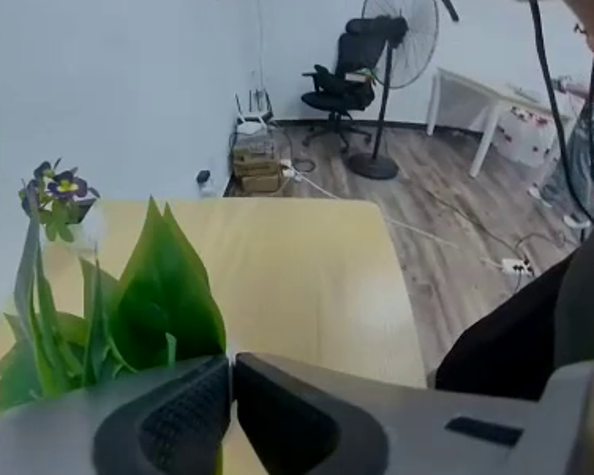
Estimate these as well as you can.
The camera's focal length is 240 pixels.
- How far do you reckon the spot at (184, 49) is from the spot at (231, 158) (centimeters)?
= 85.4
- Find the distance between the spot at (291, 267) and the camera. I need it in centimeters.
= 32.3
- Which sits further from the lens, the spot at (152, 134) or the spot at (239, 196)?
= spot at (239, 196)
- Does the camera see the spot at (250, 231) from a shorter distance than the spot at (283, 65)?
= yes
